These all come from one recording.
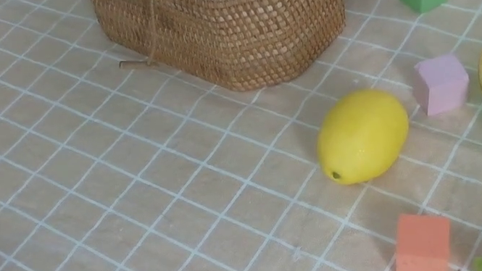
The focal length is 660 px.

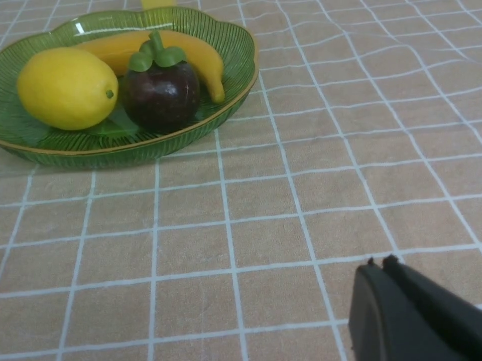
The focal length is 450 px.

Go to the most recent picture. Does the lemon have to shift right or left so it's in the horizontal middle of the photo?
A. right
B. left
A
